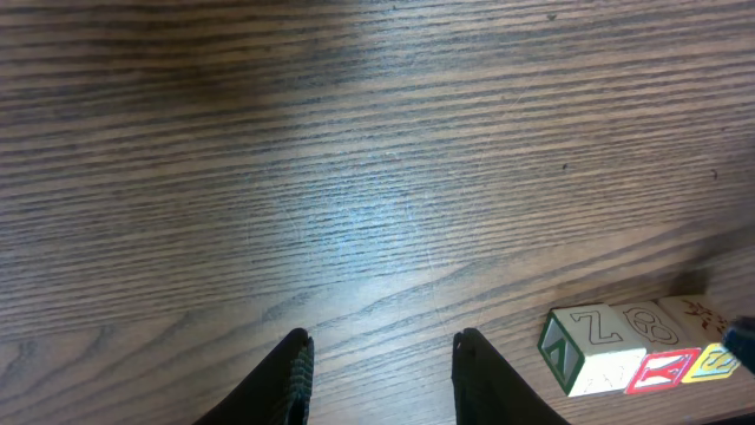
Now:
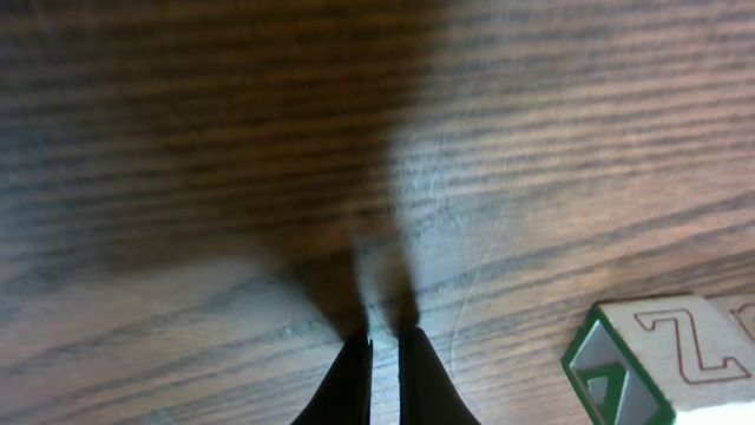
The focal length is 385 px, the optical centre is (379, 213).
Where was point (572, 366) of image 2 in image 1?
[543, 347]
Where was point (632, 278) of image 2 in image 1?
[567, 294]
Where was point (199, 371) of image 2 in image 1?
[347, 349]
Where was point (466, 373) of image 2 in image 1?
hidden
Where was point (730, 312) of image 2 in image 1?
[623, 312]
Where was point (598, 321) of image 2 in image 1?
[552, 319]
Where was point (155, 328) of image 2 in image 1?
[335, 324]
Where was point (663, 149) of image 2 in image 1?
[567, 235]
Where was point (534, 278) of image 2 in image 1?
[516, 295]
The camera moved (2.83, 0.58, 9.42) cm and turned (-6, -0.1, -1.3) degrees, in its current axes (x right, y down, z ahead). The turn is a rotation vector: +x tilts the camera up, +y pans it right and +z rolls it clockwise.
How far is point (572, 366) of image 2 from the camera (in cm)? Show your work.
Same point in image 1: (543, 347)
Lens distortion: small
With the camera's turn undone = (543, 347) rotated by (6, 0.1, 1.3) degrees = (536, 307)
Disparity in y = 307 − 366 = -59 px
Pixels from centre = 307 − 213 = 94 px
Depth = (focal length × move down − pixels from centre × move ahead) / disparity = (385 × 0.58 − 94 × 9.42) / (-59) = (223.3 − 885.48) / (-59) = -662.18 / (-59) = 11.2 cm
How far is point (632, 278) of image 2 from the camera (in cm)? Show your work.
Same point in image 1: (567, 294)
Lens distortion: small
With the camera's turn undone = (567, 294) rotated by (6, 0.1, 1.3) degrees = (563, 257)
Disparity in x = 563 − 632 = -69 px
Pixels from centre = 563 − 379 = 184 px
Depth = (focal length × move right − pixels from centre × move ahead) / disparity = (385 × 2.83 − 184 × 9.42) / (-69) = (1089.55 − 1733.28) / (-69) = -643.73 / (-69) = 9.3 cm
